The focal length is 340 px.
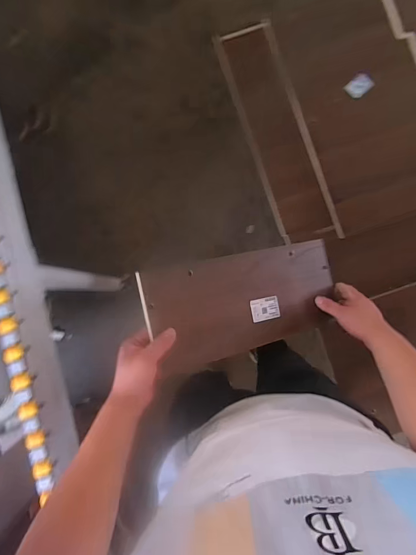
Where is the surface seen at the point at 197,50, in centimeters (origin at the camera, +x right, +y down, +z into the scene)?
(-4.4, -90.7, 137.6)

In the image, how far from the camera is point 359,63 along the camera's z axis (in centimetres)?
93.0

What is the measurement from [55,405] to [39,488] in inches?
5.05

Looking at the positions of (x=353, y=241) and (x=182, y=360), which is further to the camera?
(x=353, y=241)

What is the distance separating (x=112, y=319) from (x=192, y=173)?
0.684 m

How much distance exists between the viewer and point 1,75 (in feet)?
4.668

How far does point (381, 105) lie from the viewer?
932mm

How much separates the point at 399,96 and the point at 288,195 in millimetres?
382

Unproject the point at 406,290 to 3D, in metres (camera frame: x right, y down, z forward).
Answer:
(0.634, 0.043, 1.097)

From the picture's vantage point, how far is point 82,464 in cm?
46.0

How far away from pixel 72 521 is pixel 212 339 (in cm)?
32.2

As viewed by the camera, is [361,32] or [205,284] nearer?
[205,284]

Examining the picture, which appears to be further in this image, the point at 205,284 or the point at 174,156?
the point at 174,156

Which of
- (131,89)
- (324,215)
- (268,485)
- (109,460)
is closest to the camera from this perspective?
(268,485)

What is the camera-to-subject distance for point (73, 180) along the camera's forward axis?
1.396 m

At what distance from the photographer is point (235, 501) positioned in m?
0.269

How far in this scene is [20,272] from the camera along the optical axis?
0.638 m

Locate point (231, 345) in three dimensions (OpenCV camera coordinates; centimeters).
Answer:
(4.2, 12.3, 61.9)

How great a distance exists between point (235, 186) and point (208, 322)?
3.063ft

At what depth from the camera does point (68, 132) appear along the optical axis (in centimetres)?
140.0

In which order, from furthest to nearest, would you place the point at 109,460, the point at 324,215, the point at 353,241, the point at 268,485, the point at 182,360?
the point at 353,241 → the point at 324,215 → the point at 182,360 → the point at 109,460 → the point at 268,485

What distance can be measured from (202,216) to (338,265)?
60.9cm

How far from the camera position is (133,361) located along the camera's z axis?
531 mm
